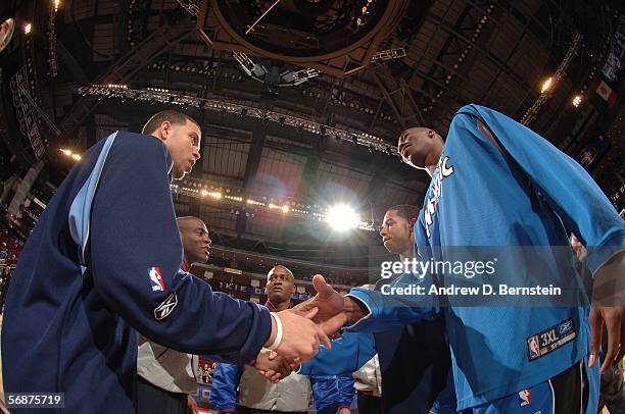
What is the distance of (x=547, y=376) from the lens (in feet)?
3.72

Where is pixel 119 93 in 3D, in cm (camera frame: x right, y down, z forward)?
(-532, -315, 1141)

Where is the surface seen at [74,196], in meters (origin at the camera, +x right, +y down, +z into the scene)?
(-0.80, -0.04, 1.38)

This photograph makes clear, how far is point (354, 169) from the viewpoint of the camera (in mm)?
14391

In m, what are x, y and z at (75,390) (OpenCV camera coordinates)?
(-0.71, 0.55, 1.24)

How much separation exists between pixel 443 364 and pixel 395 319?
2.12 ft

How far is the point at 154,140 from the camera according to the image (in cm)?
152

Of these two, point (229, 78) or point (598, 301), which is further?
point (229, 78)

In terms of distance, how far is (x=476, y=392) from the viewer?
3.92ft

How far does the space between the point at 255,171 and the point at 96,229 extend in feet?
44.0

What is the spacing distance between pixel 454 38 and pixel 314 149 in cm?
527

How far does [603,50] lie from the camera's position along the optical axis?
29.8 feet

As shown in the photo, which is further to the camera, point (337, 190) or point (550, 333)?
point (337, 190)

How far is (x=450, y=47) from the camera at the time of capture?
11125 mm

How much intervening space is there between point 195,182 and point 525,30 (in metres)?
10.8

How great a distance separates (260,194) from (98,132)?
226 inches

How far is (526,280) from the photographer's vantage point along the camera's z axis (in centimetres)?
123

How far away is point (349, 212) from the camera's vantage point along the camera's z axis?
1527 cm

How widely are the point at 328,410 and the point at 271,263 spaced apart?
40.9 feet

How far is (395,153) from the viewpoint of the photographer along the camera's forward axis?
41.6ft

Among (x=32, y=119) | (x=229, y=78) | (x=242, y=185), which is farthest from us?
(x=242, y=185)

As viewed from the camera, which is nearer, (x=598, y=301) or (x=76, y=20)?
(x=598, y=301)

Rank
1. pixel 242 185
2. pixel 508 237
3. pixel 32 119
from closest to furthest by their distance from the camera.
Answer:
pixel 508 237 → pixel 32 119 → pixel 242 185
